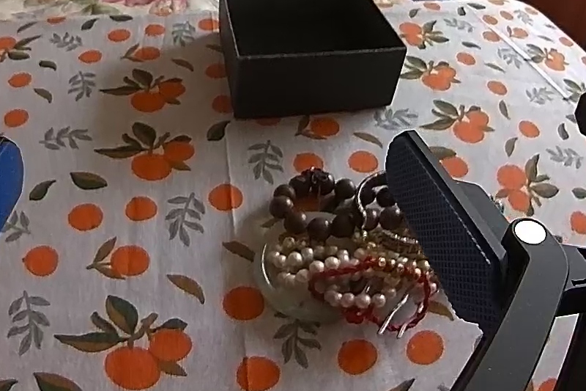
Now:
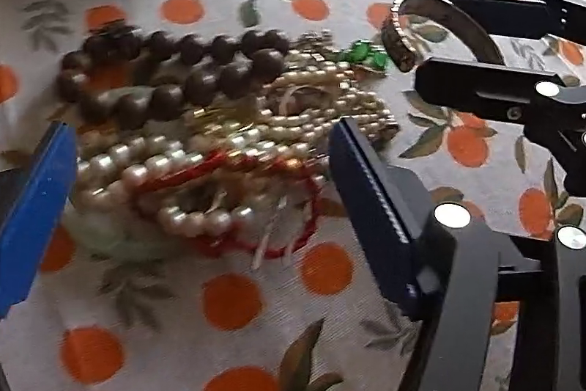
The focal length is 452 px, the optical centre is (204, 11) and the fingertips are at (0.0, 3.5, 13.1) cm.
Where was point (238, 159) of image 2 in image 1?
[384, 264]
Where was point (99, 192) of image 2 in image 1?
[290, 275]
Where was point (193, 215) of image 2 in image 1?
[347, 294]
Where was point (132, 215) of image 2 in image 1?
[308, 292]
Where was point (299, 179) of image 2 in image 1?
[420, 282]
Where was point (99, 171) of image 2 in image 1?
[292, 262]
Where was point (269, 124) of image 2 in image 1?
[408, 246]
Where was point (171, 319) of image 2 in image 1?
[315, 361]
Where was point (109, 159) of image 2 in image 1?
[300, 256]
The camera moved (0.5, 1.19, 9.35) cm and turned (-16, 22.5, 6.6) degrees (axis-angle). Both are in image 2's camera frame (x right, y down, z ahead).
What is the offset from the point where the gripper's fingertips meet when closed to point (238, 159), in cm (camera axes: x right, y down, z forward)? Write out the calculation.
Same point in image 1: (384, 264)
Lens distortion: too large to triangulate
Estimated depth ~ 13.5 cm
Right of the camera ~ 1.1 cm
Down from the camera ~ 4.6 cm
From the fingertips = (right, down, depth) - fingertips = (1.1, 4.6, 13.5) - (0.0, 3.5, 13.1) = (1.1, 1.1, 0.4) cm
Between the fingers? maybe
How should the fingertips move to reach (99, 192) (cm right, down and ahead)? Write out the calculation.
Same point in image 1: (290, 275)
Lens distortion: too large to triangulate
Estimated depth ~ 14.5 cm
Right of the camera ~ -3.7 cm
Down from the camera ~ 6.3 cm
From the fingertips = (right, down, depth) - fingertips = (-3.7, 6.3, 14.5) - (0.0, 3.5, 13.1) = (-3.7, 2.8, 1.4) cm
Between the fingers? no
